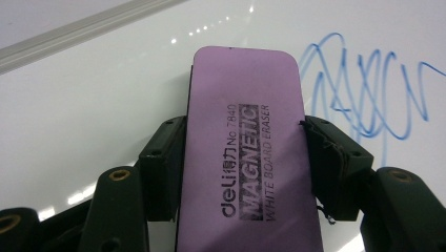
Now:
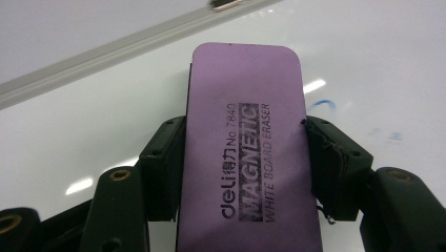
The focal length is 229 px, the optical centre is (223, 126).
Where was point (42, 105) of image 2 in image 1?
[80, 54]
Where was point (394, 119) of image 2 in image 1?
[386, 43]
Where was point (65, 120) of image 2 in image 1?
[108, 64]
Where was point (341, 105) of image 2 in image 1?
[346, 36]
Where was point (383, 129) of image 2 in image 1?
[380, 51]
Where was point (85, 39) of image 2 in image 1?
[106, 0]
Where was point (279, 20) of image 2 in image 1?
out of view
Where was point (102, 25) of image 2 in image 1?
out of view
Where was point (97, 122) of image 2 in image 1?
[141, 63]
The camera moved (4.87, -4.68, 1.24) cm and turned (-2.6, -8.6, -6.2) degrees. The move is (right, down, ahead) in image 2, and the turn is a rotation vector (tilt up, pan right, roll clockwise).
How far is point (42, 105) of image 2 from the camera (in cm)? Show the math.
In image 1: (80, 54)
Lens distortion: small
With the camera's turn undone = (80, 54) rotated by (2.6, 8.6, 6.2) degrees = (130, 36)
Disparity in x = 130 - 42 = 88 px
Pixels from centre = 130 - 223 = -93 px
Depth = (focal length * move right - pixels from centre * move ahead) / disparity = (229 * 4.87 - (-93) * 1.24) / 88 = (1115.23 - (-115.32)) / 88 = 1230.55 / 88 = 14.0 cm
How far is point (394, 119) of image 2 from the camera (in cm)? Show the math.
In image 1: (386, 43)
Lens distortion: small
With the camera's turn undone = (386, 43) rotated by (2.6, 8.6, 6.2) degrees = (459, 42)
Disparity in y = 42 - 119 = -77 px
Pixels from centre = 42 - 126 = -84 px
Depth = (focal length * move down - pixels from centre * move ahead) / disparity = (229 * (-4.68) - (-84) * 1.24) / (-77) = (-1071.72 - (-104.16)) / (-77) = -967.56 / (-77) = 12.6 cm
